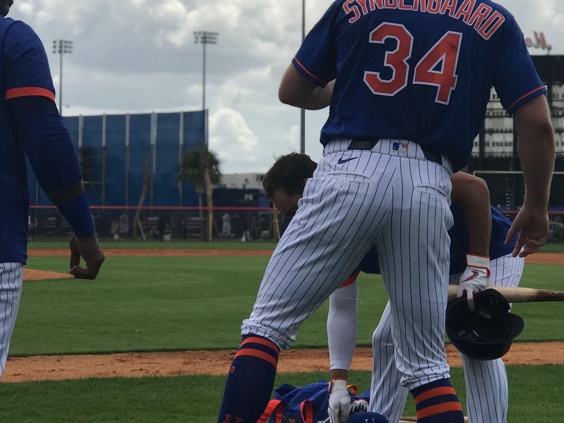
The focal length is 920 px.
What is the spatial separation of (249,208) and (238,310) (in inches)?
1259

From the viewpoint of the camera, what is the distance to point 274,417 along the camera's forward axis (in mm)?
4636

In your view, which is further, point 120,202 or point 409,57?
point 120,202

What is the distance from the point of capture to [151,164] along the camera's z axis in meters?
55.8

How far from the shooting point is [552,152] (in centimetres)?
287

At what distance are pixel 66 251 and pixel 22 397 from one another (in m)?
20.9

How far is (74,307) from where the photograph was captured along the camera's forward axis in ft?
38.8

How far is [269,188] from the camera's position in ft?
12.7

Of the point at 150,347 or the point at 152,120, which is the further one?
the point at 152,120

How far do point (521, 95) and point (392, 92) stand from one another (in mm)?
432

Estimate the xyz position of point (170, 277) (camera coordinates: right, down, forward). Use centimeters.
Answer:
(-203, 122, 1715)

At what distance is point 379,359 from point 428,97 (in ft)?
5.33

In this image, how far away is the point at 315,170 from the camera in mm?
3089

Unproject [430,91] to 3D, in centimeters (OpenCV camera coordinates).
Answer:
(44, -36, 274)

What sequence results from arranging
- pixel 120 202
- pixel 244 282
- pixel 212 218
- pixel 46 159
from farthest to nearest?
pixel 120 202 > pixel 212 218 > pixel 244 282 > pixel 46 159

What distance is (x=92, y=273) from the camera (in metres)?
2.95

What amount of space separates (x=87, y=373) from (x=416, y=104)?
15.6 ft

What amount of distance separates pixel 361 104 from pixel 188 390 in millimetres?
3624

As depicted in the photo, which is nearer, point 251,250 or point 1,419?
point 1,419

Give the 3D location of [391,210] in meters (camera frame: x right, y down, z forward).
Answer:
(0.32, 0.00, 2.70)

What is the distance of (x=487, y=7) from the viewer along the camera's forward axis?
2815mm

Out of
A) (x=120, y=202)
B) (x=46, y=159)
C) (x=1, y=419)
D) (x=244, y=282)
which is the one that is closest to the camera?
(x=46, y=159)

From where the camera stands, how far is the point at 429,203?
2729mm
